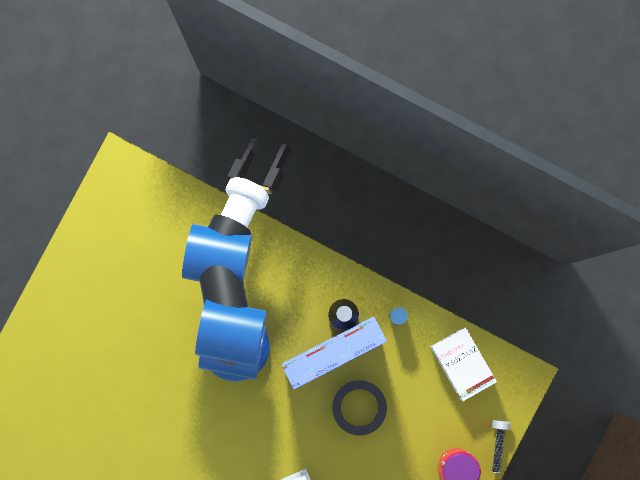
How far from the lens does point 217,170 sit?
4.25m

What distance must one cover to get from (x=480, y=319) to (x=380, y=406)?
37.19 inches

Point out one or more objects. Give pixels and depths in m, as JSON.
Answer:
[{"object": "box", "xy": [333, 352], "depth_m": 3.084}, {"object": "cylinder", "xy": [398, 316], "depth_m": 3.288}]

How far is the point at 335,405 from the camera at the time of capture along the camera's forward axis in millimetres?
3333

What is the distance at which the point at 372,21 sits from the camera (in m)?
4.27

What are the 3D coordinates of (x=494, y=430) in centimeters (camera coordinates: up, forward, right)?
(-38.9, 335.4, 35.6)

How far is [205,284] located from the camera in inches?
121.37

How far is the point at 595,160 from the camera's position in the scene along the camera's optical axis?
4246 mm

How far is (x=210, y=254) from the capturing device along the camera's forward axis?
3.08 meters

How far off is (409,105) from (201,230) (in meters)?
0.46

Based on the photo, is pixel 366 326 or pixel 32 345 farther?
pixel 32 345

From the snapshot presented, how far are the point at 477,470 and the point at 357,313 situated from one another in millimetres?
386

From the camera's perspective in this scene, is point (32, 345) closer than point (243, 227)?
No

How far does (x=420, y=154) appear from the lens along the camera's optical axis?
11.837 ft

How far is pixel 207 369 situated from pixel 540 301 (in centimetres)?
128.0

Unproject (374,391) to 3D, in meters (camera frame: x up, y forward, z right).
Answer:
(-0.307, 3.335, 0.111)

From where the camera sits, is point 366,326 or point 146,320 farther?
point 146,320

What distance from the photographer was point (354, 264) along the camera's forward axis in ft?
11.07
